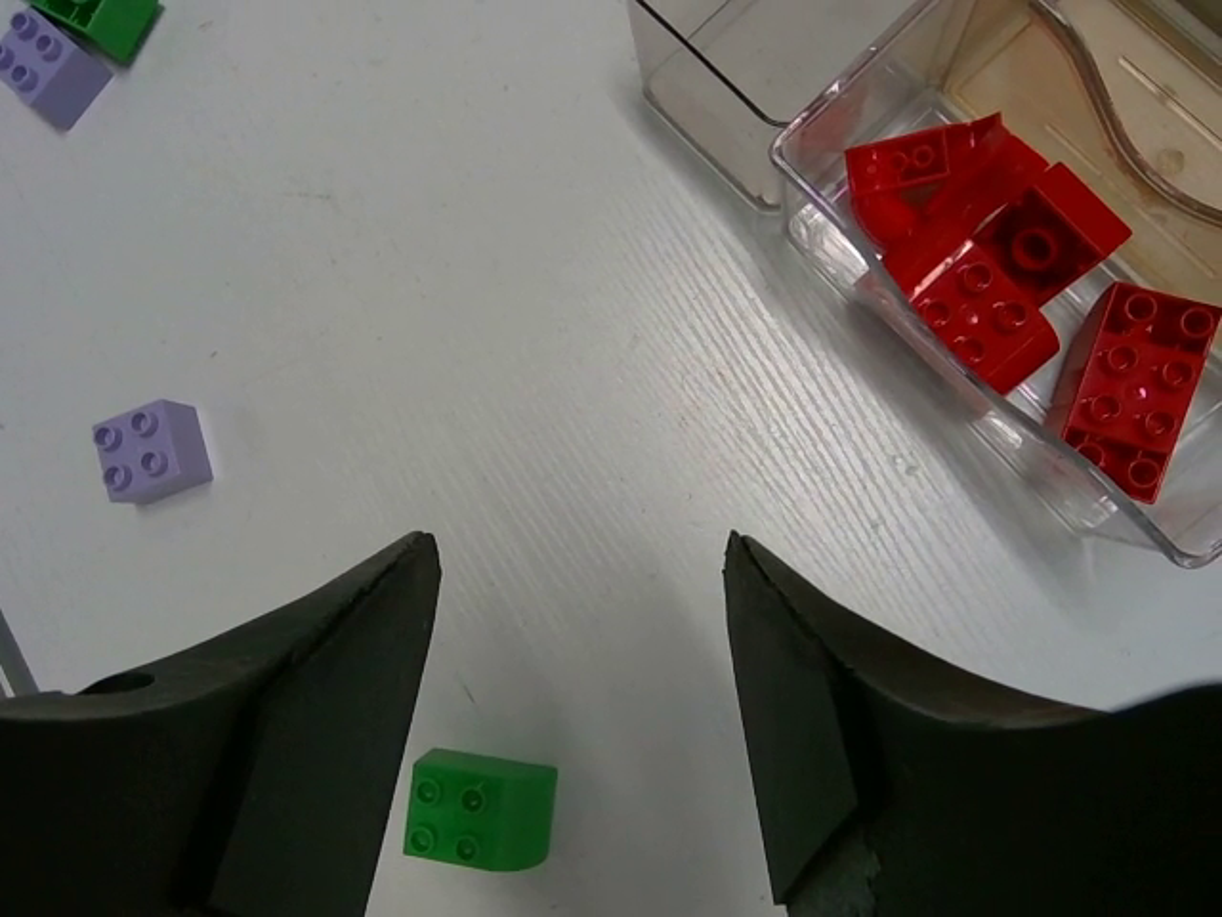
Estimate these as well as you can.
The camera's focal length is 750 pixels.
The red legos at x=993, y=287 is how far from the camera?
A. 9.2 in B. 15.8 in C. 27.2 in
A
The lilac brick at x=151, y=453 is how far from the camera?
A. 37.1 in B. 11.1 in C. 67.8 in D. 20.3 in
B
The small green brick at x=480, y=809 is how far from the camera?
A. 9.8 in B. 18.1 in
A
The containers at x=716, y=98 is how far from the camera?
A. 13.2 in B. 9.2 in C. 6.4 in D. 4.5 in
B
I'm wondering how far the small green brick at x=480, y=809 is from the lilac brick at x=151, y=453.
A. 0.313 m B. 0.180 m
B
